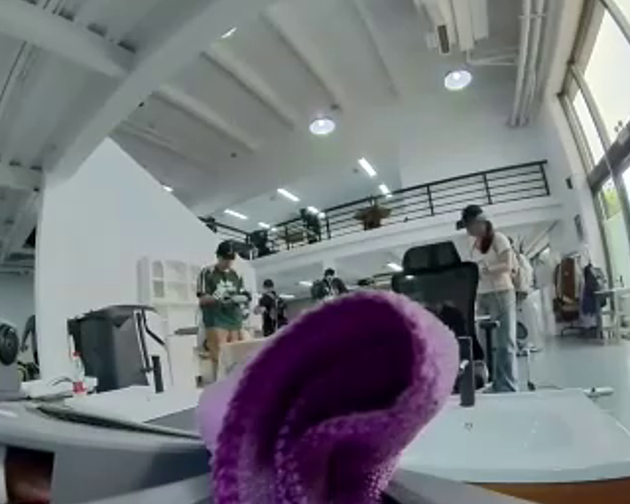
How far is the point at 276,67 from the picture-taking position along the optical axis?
4818 millimetres

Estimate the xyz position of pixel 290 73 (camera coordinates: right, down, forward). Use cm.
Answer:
(-41.2, -309.8, 500.1)

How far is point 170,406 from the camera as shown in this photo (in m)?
0.92

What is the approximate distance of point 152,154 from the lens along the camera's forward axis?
5.42 m

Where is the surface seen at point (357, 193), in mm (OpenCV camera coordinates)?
(933, -1303, 6709)

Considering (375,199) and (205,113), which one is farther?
(375,199)

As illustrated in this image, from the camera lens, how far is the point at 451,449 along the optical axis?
40.6 centimetres

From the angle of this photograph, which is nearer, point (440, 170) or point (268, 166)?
point (440, 170)

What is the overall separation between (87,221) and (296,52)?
3.91 m

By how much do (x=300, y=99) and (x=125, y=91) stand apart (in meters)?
4.38

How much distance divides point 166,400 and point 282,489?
123.9 cm

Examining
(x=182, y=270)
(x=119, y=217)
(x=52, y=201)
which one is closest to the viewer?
(x=52, y=201)

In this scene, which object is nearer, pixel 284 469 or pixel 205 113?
pixel 284 469

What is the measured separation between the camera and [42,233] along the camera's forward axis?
2.24 metres

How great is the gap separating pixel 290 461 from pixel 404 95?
674.9cm

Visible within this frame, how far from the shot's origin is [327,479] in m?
0.07

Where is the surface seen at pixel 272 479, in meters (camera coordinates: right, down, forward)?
(-0.011, 0.058, 0.062)

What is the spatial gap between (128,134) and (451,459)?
6.25 m

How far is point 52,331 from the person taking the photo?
2.14m

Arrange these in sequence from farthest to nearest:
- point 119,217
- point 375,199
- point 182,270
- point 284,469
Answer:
point 375,199, point 182,270, point 119,217, point 284,469

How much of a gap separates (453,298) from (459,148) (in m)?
5.28

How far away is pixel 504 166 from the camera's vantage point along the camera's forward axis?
5.41 m

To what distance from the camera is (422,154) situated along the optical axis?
6036 millimetres
